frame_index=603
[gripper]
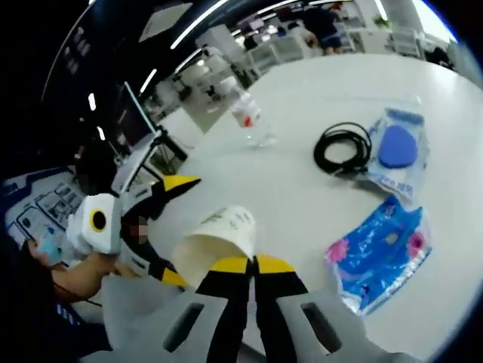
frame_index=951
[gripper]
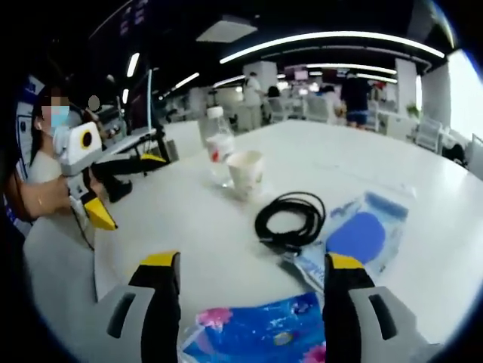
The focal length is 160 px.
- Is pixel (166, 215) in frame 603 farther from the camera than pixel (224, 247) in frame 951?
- yes
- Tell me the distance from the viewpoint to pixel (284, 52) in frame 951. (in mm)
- 3946 mm
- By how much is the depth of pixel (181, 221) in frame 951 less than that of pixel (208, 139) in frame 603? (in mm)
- 295 mm
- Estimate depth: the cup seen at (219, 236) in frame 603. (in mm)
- 101 mm
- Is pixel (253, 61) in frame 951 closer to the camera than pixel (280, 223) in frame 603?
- no
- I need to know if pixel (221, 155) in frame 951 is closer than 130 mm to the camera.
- no
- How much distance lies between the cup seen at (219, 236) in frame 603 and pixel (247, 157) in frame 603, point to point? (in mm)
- 294 mm
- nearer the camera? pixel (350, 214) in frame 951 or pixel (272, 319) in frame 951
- pixel (272, 319) in frame 951
